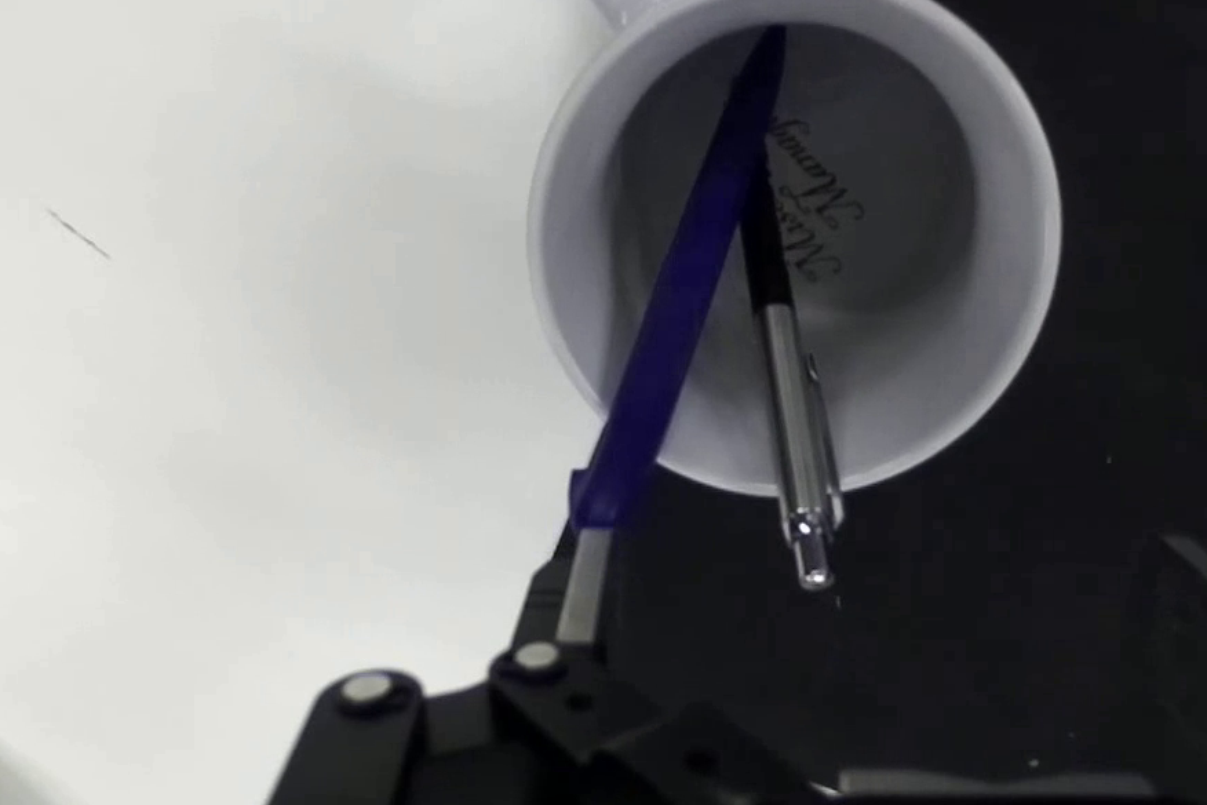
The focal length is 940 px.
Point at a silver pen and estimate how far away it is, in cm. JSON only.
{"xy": [795, 394], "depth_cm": 17.3}
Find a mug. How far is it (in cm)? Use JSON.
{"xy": [912, 171], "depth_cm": 23.7}
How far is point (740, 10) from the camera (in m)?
0.151
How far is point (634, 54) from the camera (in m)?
0.149
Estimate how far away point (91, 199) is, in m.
0.270
